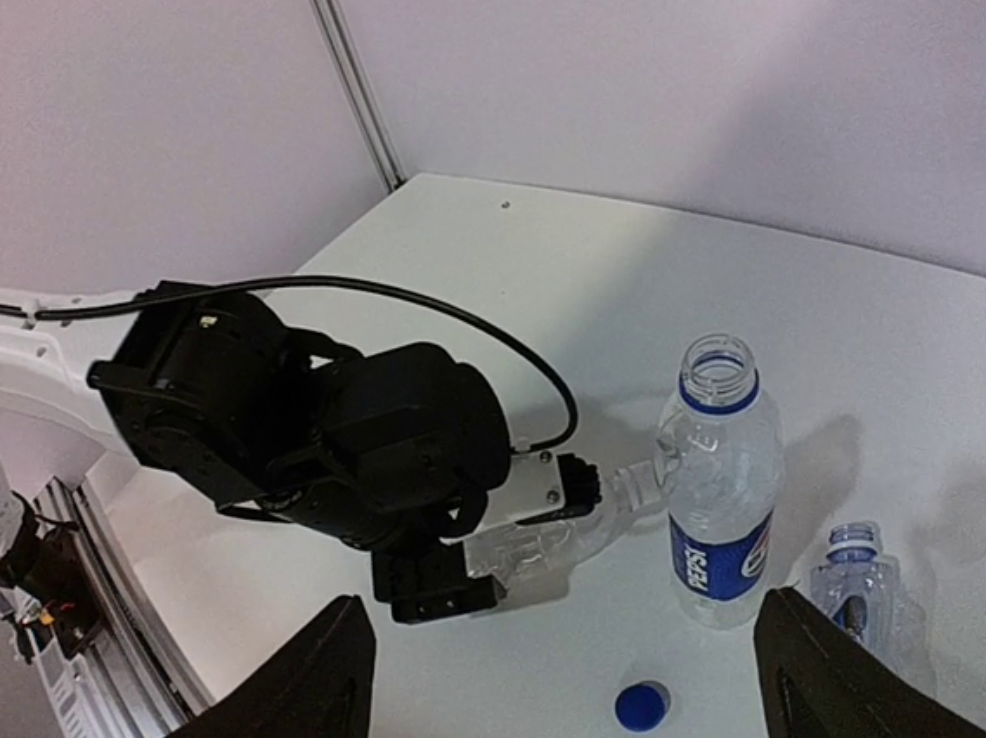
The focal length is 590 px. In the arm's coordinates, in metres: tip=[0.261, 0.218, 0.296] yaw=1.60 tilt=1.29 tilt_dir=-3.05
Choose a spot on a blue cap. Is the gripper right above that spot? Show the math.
Blue cap: at (645, 700)
Spot straight below the gripper: below the image
Gap right in the image: about -0.014 m
Gap up in the image: about 0.046 m
Image right, in the arm's axes = (cos(yaw), sin(yaw)) = (cos(1.60), sin(1.60)) = (-0.029, 1.000)
Image up, in the arm's axes = (-sin(yaw), cos(yaw)) = (-1.000, -0.029)
Move = gap right * image right + gap up * image up = -0.014 * (-0.029, 1.000) + 0.046 * (-1.000, -0.029) = (-0.046, -0.015) m
Goal = tip + move = (0.261, 0.218) + (-0.046, -0.015) = (0.215, 0.203) m
Length of the move = sqrt((-0.046)^2 + (-0.015)^2) = 0.048 m
Lined up (within 0.02 m)? 0.048 >= 0.02, so no
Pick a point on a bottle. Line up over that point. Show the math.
Bottle: at (718, 440)
Spot straight below the gripper: below the image
Gap right in the image: about 0.042 m
Gap up in the image: about 0.099 m
Image right, in the arm's axes = (cos(yaw), sin(yaw)) = (cos(1.60), sin(1.60)) = (-0.029, 1.000)
Image up, in the arm's axes = (-sin(yaw), cos(yaw)) = (-1.000, -0.029)
Move = gap right * image right + gap up * image up = 0.042 * (-0.029, 1.000) + 0.099 * (-1.000, -0.029) = (-0.100, 0.039) m
Goal = tip + move = (0.261, 0.218) + (-0.100, 0.039) = (0.161, 0.257) m
Length of the move = sqrt((-0.100)^2 + 0.039^2) = 0.107 m
Lined up before the move (within 0.02 m)? 0.107 >= 0.02, so no
